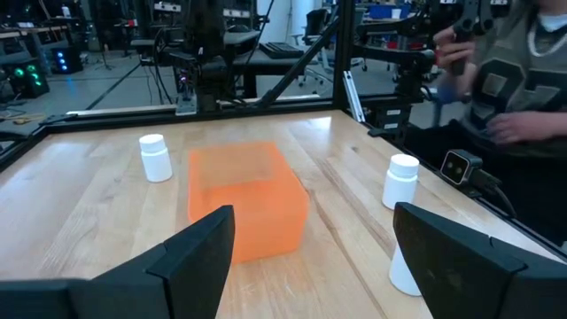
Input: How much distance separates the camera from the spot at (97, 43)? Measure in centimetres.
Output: Around 440.3 centimetres.
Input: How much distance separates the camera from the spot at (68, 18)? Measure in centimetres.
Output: Around 410.6 centimetres.
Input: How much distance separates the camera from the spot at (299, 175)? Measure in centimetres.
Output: Around 48.3 centimetres.
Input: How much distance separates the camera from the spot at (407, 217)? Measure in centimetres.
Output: Around 9.6 centimetres.
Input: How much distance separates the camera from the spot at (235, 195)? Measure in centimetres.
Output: Around 42.7 centimetres.
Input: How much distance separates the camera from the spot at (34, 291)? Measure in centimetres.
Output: Around 3.5 centimetres.
